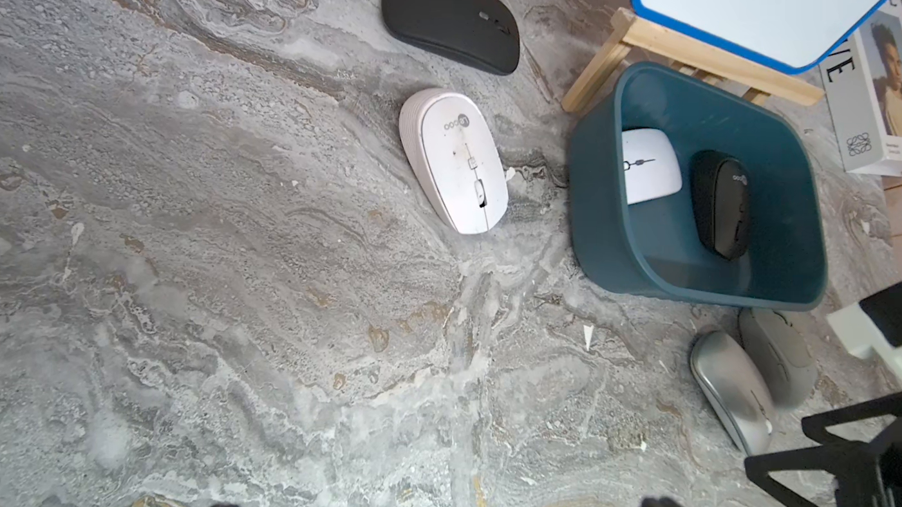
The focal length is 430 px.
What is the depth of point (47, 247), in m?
0.206
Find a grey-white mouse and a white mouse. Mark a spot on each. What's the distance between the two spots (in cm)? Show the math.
Grey-white mouse: pixel (723, 370), depth ≈ 36.6 cm
White mouse: pixel (445, 134), depth ≈ 27.7 cm
Offset across the image ≈ 28.7 cm
Depth offset = 36.6 - 27.7 = 8.9 cm
Straight-line distance = √(offset across the image² + depth offset²) = √(28.7² + 8.9²) = 30.0 cm
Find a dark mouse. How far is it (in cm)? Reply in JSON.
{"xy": [440, 13], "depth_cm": 30.5}
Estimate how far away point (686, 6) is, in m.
0.289
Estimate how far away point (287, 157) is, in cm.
26.0
